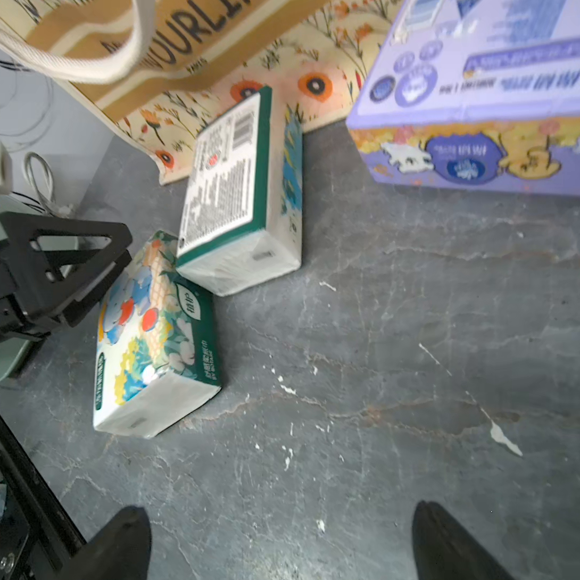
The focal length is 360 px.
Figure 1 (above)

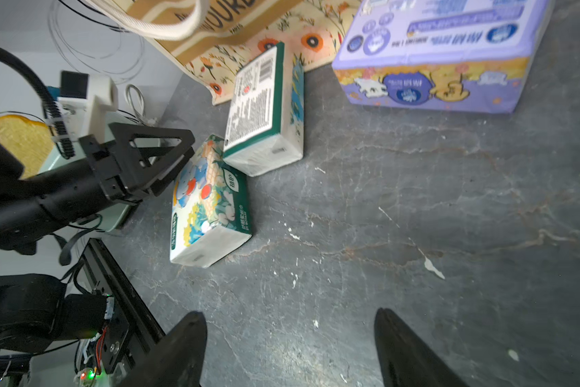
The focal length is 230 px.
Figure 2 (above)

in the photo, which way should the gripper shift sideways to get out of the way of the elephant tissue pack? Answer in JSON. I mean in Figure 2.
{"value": "left"}
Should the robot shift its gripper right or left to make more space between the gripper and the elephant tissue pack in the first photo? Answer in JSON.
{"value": "left"}
